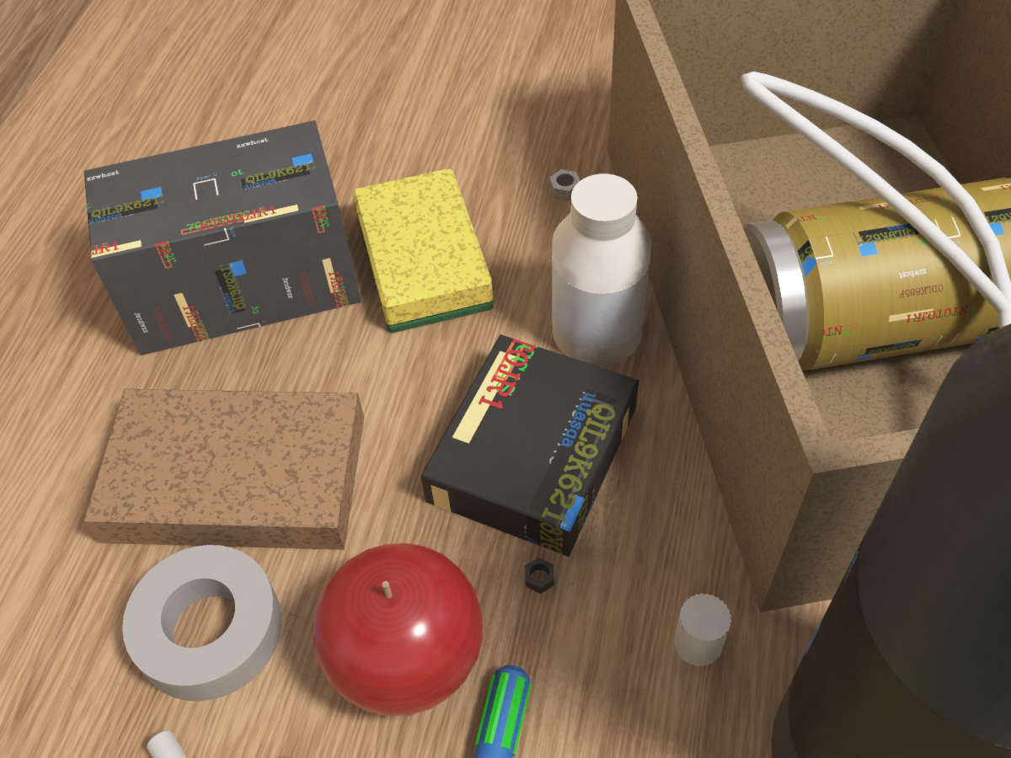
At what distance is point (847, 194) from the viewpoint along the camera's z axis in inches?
24.29

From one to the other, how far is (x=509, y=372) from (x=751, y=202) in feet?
0.634

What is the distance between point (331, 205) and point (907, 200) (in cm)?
27.6

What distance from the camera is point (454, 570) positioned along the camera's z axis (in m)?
0.437

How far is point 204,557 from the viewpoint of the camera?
48.0 cm

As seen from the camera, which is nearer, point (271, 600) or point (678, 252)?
point (271, 600)

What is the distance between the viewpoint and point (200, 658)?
45.3 cm

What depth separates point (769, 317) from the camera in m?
0.419

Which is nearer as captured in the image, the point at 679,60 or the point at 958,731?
the point at 958,731

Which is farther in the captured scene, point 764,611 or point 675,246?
point 675,246

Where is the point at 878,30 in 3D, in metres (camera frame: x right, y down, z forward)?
(0.206, -0.192, 0.595)

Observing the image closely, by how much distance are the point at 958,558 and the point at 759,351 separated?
17.6cm

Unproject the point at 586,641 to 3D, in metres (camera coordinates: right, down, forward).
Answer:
(0.036, 0.115, 0.470)

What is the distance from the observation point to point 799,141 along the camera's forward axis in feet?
2.111

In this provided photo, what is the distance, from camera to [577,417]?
507mm

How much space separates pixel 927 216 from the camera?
49.9cm

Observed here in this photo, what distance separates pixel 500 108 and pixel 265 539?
1.055 feet
